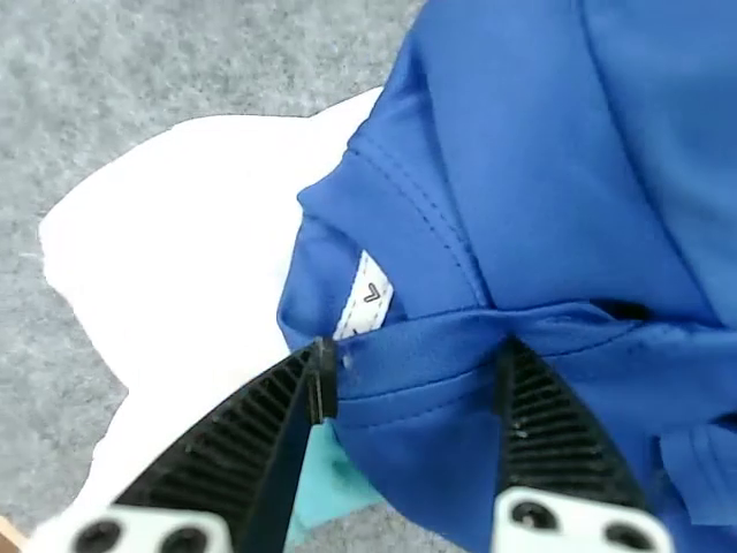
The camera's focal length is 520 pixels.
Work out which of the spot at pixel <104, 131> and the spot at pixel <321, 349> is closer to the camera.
The spot at pixel <321, 349>

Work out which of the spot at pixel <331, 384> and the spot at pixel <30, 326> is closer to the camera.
The spot at pixel <331, 384>

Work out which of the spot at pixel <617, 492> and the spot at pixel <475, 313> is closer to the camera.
The spot at pixel <617, 492>

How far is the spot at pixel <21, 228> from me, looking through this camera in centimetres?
17.3 centimeters

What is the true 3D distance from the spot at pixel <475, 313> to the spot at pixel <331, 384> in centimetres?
3.8 centimeters

